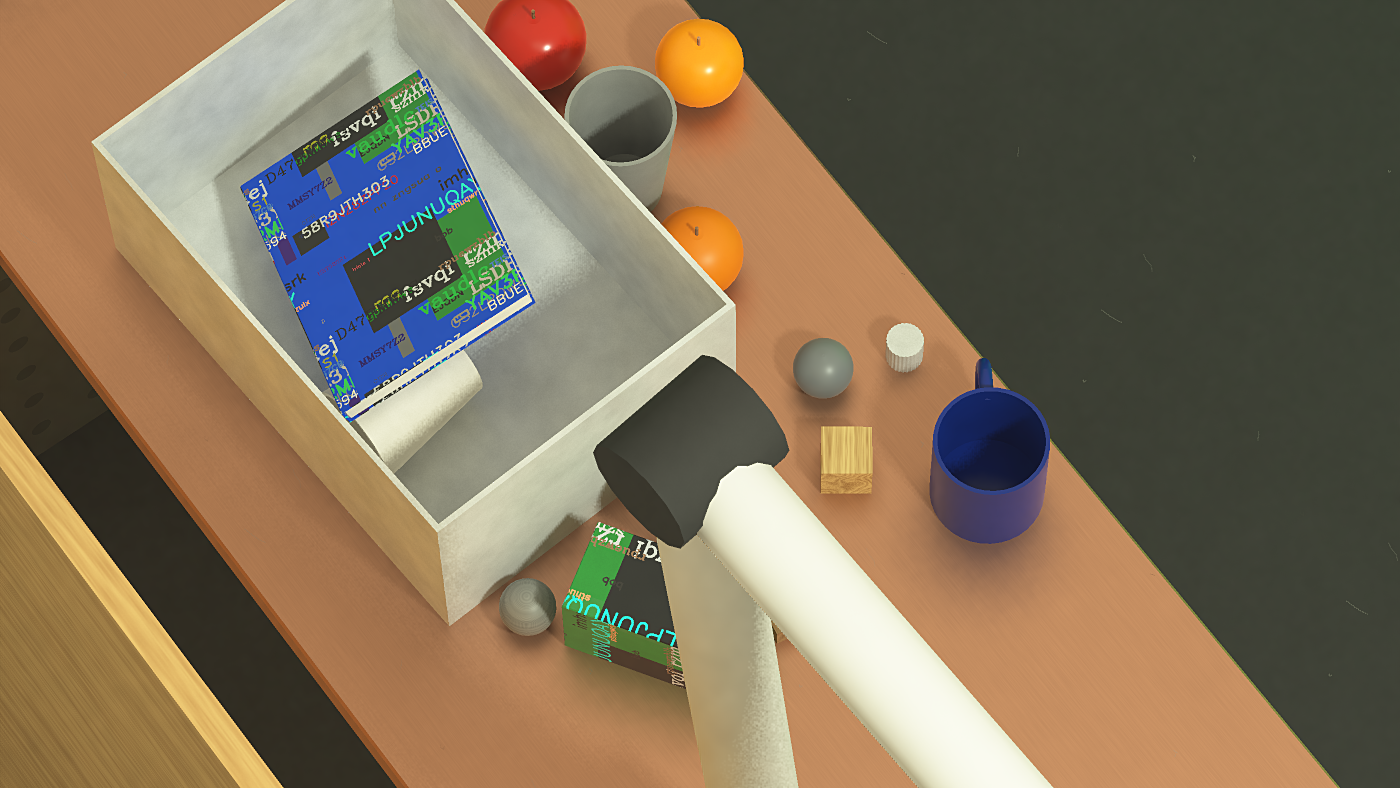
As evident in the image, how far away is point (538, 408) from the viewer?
4.142m

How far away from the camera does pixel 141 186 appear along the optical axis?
13.588ft

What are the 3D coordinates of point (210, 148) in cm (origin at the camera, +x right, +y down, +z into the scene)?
(-34.8, -17.4, 417.3)

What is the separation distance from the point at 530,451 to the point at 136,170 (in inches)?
13.34

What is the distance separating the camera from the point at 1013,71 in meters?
5.265

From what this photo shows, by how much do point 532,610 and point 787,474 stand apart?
8.46 inches

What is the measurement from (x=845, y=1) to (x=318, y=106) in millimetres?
1140

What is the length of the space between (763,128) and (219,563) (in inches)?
40.16

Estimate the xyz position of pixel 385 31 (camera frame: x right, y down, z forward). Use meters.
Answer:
(-0.226, -0.261, 4.227)

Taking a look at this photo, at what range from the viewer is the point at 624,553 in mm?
4020

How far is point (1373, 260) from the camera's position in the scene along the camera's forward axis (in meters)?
5.186

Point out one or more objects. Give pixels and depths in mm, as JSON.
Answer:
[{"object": "book", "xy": [386, 246], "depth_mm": 4094}, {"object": "cap", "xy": [904, 347], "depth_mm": 4133}]

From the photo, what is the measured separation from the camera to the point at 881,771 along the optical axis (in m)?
4.033

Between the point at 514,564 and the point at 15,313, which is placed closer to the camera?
the point at 514,564

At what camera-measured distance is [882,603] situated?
3304mm

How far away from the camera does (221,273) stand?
4.187 meters

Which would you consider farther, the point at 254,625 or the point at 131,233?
the point at 254,625

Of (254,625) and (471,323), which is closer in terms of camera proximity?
(471,323)
